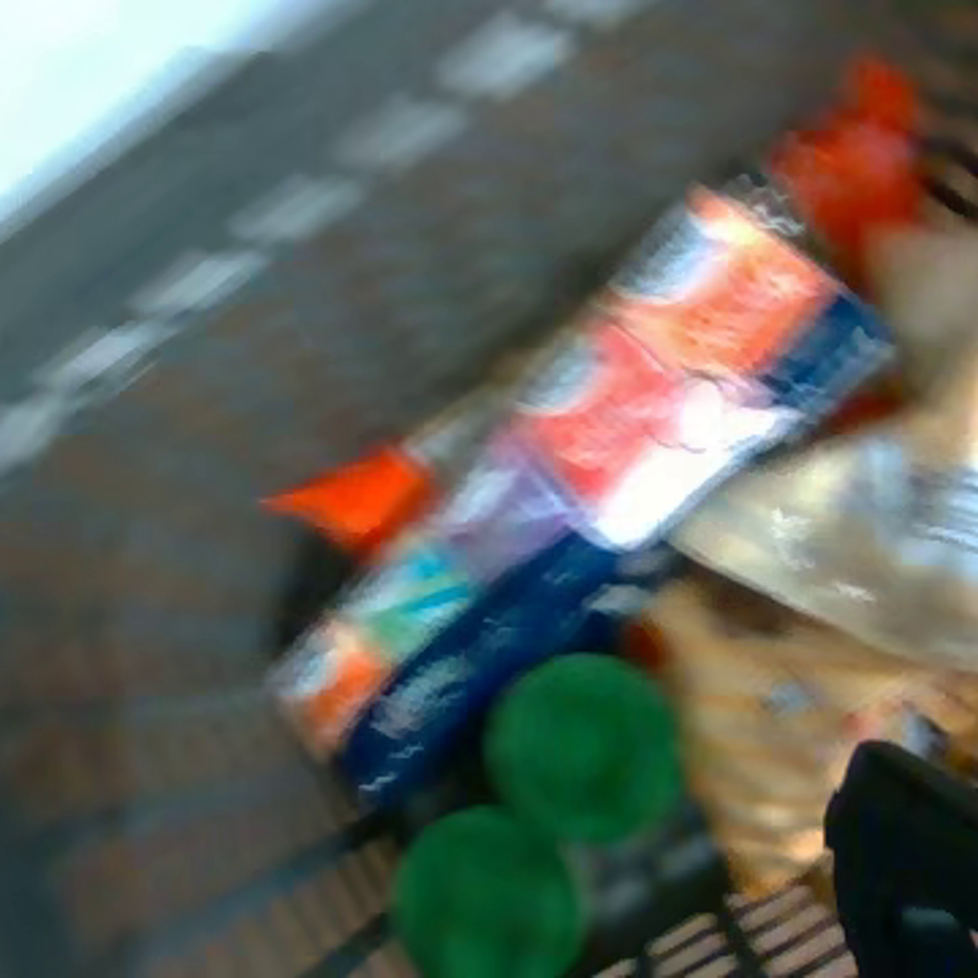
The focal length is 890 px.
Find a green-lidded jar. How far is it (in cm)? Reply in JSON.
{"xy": [484, 897], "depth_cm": 32.7}
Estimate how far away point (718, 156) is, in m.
0.362
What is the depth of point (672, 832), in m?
0.377
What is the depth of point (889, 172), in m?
0.339
